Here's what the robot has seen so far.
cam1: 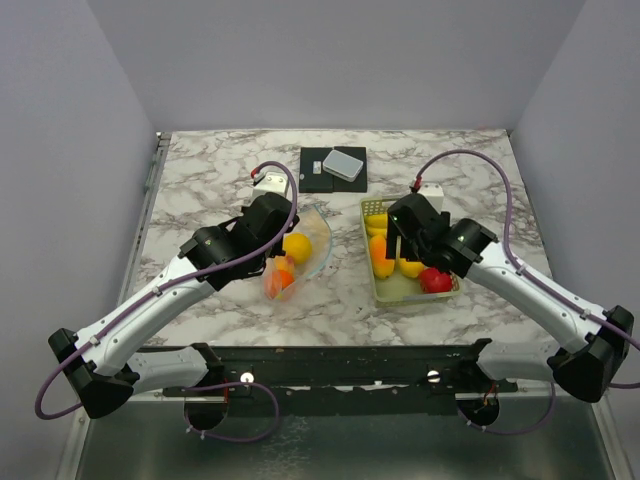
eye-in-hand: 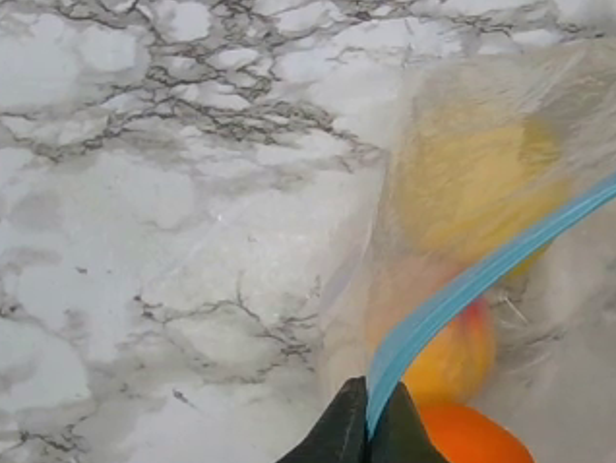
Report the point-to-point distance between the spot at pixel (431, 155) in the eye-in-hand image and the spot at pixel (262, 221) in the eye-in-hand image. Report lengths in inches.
Approximately 3.6 inches.
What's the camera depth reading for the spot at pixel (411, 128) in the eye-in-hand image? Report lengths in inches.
Approximately 15.2 inches.
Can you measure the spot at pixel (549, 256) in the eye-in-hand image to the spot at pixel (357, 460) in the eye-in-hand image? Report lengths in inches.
Approximately 11.5 inches.
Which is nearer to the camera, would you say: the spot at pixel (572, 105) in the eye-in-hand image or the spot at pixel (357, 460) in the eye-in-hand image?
The spot at pixel (357, 460) in the eye-in-hand image.
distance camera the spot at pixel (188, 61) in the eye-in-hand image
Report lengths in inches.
Approximately 16.3 inches.
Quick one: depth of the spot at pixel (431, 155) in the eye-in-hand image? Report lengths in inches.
Approximately 14.9 inches.
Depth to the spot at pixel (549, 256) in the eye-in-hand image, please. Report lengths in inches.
Approximately 14.5 inches.
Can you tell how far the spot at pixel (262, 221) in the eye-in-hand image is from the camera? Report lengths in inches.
Approximately 15.6 inches.
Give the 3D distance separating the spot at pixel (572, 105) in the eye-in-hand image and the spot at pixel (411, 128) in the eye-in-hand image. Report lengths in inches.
Approximately 3.2 inches.
